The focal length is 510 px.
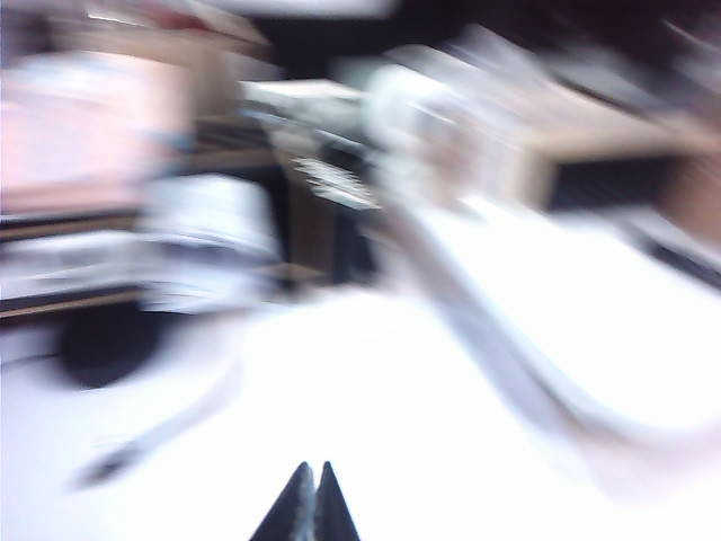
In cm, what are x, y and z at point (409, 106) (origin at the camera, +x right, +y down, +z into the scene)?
(4.4, -16.9, 53.5)

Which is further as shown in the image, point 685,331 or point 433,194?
point 433,194

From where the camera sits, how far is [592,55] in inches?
25.75

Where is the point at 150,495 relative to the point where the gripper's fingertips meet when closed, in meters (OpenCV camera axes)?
(-0.118, 0.096, 0.206)

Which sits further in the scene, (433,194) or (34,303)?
(433,194)

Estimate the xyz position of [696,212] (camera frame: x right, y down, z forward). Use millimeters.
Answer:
(285, -49, 444)

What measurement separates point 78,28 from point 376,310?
1.247 ft

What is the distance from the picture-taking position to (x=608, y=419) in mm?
294

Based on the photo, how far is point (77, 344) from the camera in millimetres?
397

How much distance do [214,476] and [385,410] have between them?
4.70 inches

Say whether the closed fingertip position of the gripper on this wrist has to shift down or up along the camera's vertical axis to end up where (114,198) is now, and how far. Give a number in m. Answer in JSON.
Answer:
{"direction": "up", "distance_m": 0.087}

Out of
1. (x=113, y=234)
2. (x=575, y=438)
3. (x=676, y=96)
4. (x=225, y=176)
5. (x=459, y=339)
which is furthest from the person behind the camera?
(x=676, y=96)

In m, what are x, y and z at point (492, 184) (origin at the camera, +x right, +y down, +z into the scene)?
(0.121, -0.082, 0.495)

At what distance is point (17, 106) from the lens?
352 mm

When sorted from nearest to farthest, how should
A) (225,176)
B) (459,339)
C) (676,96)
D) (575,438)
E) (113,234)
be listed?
(575,438)
(113,234)
(459,339)
(225,176)
(676,96)

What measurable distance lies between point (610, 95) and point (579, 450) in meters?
0.435

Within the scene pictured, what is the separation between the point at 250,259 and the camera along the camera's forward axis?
1.273 ft

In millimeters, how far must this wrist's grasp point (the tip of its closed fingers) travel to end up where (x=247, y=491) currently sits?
237

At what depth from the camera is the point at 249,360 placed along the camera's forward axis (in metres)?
0.406

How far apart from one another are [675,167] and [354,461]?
0.435 meters

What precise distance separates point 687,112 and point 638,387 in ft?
1.241

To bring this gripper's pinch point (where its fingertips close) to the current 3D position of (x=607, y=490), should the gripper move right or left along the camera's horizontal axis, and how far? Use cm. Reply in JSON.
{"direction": "right", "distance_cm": 15.3}

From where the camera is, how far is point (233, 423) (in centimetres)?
35.1

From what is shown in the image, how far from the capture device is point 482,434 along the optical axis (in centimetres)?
34.5

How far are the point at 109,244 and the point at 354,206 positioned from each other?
8.01 inches

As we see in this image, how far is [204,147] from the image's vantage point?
502mm

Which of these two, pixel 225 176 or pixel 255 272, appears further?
pixel 225 176
